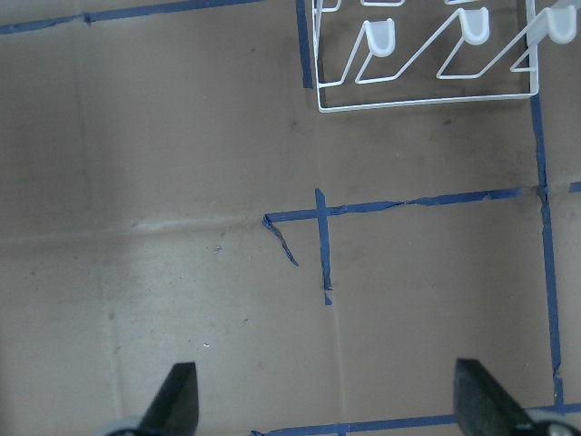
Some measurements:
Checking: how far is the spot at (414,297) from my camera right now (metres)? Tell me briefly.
The distance between the lens and the spot at (414,297) is 0.458 m.
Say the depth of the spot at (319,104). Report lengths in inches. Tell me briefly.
The spot at (319,104) has a depth from the camera of 17.7 in.
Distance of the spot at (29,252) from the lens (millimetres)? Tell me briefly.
Relative to the camera, the spot at (29,252) sits at a depth of 469 mm.
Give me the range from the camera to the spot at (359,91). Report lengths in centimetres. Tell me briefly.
The spot at (359,91) sits 45.2 cm from the camera.
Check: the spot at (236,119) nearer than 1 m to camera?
yes
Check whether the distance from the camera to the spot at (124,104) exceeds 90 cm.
no
